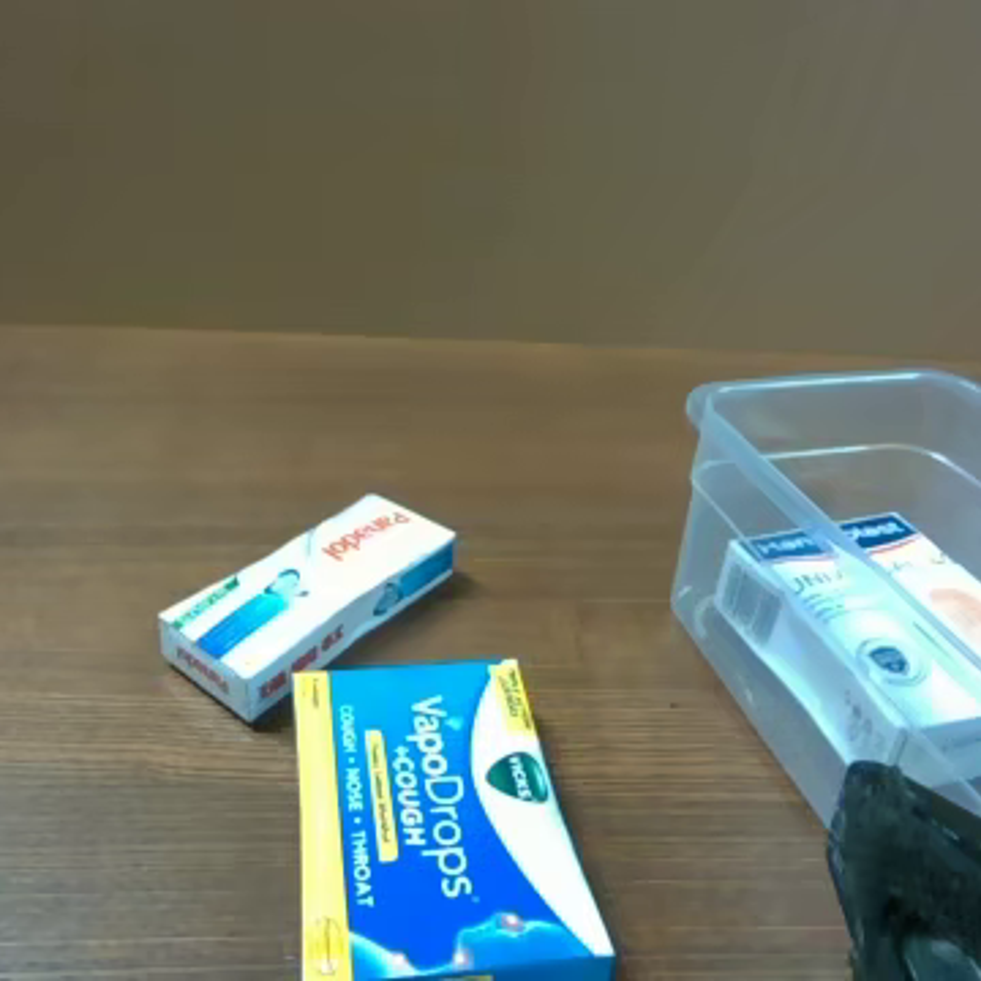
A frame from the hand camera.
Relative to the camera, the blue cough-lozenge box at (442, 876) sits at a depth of 24 cm.
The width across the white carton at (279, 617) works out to 5 cm.
